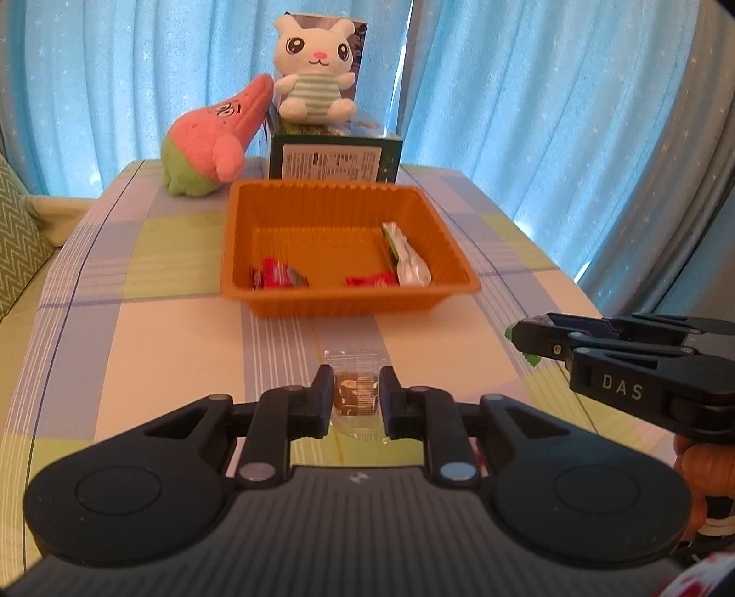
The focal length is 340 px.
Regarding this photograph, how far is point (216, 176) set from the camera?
1.595 feet

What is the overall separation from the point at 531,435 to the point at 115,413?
31.9 cm

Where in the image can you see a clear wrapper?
(355, 395)

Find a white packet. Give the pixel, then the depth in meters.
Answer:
[411,269], 0.421 meters

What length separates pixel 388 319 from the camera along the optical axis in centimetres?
38.8

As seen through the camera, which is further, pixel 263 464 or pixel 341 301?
pixel 341 301

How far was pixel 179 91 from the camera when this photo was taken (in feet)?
2.134

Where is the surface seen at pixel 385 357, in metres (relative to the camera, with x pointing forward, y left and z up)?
(0.347, -0.028, -0.069)

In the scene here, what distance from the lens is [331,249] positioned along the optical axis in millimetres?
456

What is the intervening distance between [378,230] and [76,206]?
912 mm

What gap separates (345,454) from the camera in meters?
0.264

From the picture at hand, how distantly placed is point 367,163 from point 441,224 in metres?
0.162

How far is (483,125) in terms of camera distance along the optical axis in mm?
757

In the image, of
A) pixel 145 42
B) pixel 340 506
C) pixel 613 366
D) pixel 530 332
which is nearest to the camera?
pixel 340 506

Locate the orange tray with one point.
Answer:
[349, 303]

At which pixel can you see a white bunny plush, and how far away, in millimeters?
(317, 74), 420 millimeters

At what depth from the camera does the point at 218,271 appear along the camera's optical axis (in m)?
0.395

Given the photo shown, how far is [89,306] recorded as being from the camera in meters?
0.311

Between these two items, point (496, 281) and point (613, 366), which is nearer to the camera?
point (613, 366)

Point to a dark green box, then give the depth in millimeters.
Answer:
(336, 163), 490 millimeters

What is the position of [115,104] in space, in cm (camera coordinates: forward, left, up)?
(66.8, 67.8, 51.8)

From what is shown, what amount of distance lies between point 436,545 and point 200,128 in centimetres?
57.3
